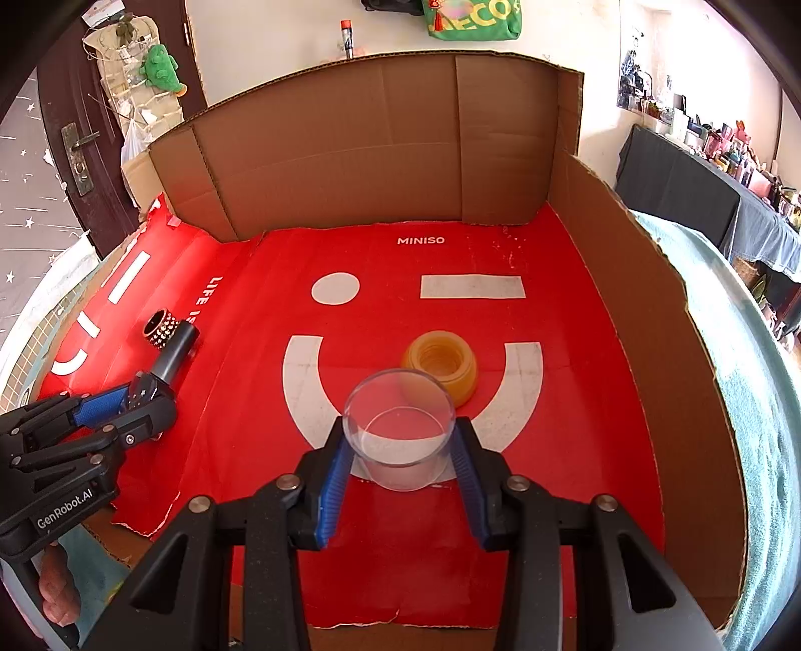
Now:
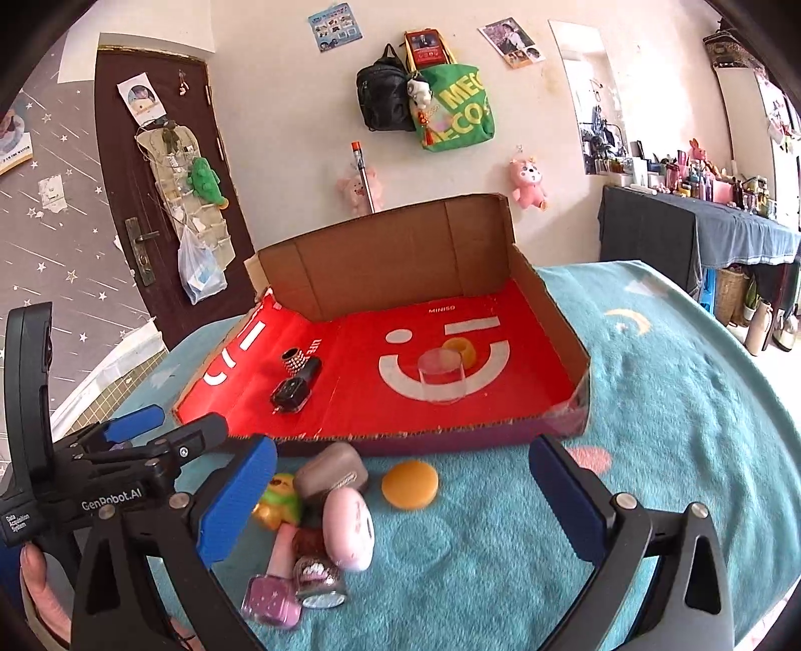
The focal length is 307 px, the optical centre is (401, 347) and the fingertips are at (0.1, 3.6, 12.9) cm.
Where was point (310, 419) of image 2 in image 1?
[168, 460]
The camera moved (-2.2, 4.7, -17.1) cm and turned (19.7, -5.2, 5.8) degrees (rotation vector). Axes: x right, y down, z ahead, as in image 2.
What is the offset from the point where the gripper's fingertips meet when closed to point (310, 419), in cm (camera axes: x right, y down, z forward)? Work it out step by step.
Same point in image 1: (168, 460)
Lens distortion: too large to triangulate
Depth by eye ≈ 27.7 cm
Right of the camera ≈ -8.6 cm
Down from the camera ≈ 6.8 cm
From the fingertips = (right, down, depth) − fingertips = (-8.6, 6.8, 27.7) − (0.1, 3.6, 12.9) = (-8.7, 3.2, 14.8) cm
Would the fingertips close on that exact spot? no
